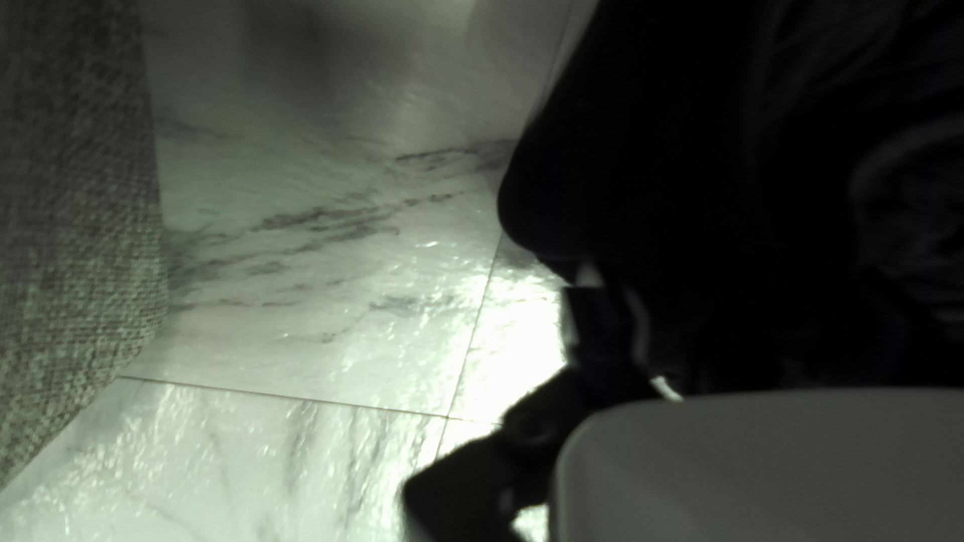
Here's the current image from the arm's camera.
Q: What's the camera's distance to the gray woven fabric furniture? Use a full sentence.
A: The camera sees the gray woven fabric furniture at a depth of 4.6 in.
